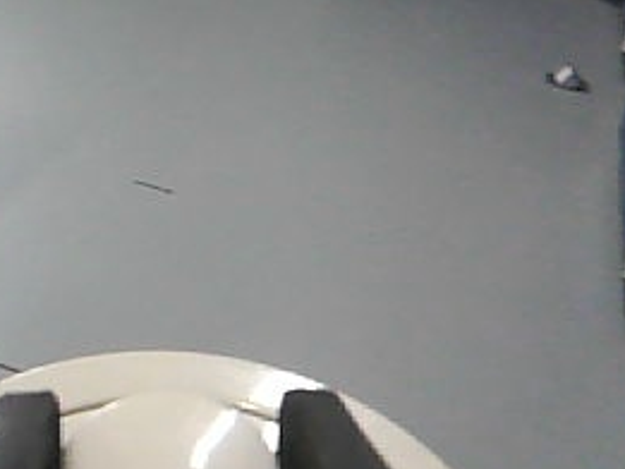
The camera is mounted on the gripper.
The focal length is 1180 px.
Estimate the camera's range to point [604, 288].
8.0 feet
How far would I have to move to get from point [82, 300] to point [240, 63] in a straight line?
4.5 feet
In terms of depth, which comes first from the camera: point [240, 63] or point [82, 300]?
point [82, 300]
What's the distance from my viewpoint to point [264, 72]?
10.5 feet
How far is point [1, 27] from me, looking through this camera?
10.5 feet
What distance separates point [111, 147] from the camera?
8.6 feet
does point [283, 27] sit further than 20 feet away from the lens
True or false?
false
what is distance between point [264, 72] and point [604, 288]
3.8 feet
